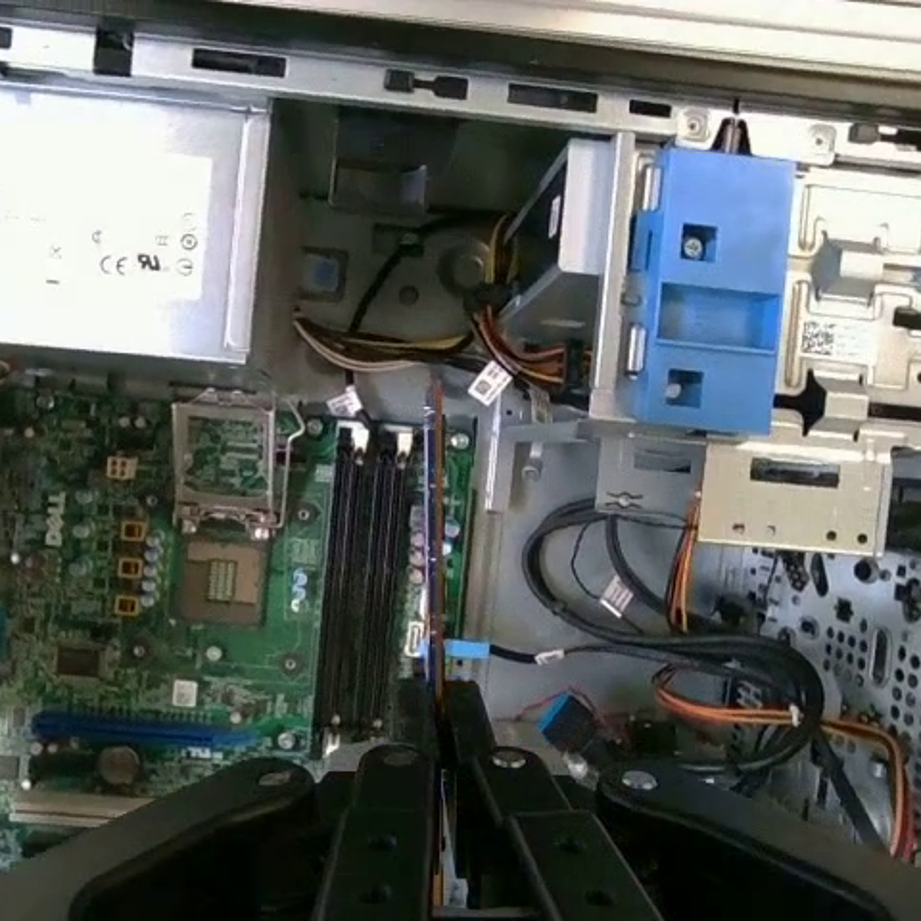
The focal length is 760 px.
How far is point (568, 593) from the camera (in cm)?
39.3
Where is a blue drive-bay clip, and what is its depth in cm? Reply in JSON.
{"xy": [710, 288], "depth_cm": 22.5}
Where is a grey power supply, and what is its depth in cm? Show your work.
Pixel: (22, 219)
Opposite edges: (31, 345), (54, 89)
Apparent span = √((54 − 31)² + (345 − 89)²) = 257 px
Actual span ≈ 7.7 cm
Depth = focal length × actual span / apparent span = 760 × 7.7 / 257 = 22.8 cm
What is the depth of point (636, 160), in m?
0.228
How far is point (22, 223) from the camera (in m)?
0.227
